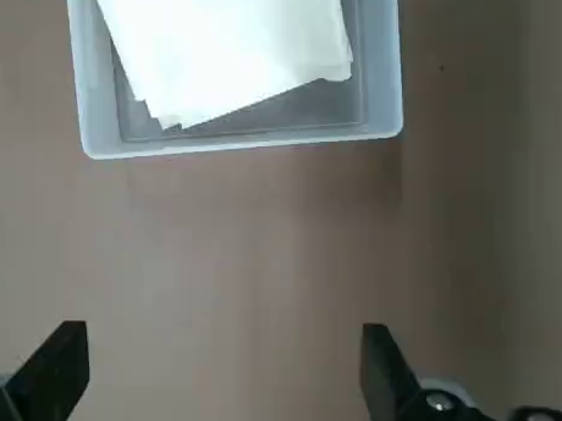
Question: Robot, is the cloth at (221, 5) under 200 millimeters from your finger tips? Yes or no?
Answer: No.

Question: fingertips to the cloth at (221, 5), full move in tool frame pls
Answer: Left: 29 millimeters, then up: 182 millimeters, then forward: 346 millimeters.

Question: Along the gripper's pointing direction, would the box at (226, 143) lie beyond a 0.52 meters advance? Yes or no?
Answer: No.

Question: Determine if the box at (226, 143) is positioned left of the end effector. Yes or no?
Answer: Yes.

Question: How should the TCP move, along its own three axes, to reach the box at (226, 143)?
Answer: Left: 25 millimeters, then up: 43 millimeters, then forward: 350 millimeters.

